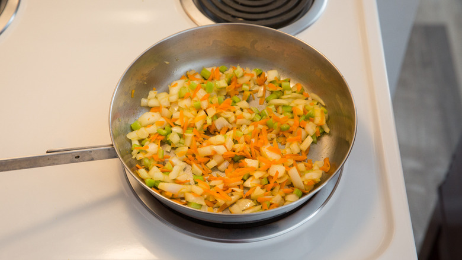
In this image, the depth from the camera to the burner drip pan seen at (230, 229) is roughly 64.4 cm.
